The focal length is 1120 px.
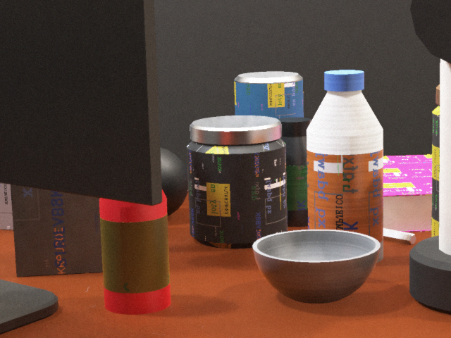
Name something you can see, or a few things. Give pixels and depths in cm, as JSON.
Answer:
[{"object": "jar", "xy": [236, 180], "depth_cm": 89.4}, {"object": "bowl", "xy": [316, 274], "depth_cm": 73.5}]

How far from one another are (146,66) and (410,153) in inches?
38.29

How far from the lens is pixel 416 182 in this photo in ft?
3.25

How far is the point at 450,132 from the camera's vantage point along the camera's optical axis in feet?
2.39

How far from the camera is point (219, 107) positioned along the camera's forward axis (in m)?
1.45

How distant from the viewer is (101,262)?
851mm

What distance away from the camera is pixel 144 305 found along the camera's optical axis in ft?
2.46

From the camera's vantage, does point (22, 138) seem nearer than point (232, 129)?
Yes

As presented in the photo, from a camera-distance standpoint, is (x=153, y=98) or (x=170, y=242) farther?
(x=170, y=242)

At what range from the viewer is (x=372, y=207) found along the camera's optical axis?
33.33 inches

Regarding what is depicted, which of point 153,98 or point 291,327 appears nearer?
point 153,98

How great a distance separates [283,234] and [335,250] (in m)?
0.04

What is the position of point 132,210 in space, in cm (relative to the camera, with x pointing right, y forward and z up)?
(-6.1, 73.7, -2.8)

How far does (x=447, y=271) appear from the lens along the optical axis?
2.369 ft

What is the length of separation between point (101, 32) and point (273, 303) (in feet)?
0.87

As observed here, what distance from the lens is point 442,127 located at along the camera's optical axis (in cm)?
73.9

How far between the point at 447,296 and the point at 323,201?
0.497ft

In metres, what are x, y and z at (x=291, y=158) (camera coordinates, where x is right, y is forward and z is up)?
(0.057, 0.966, 0.009)
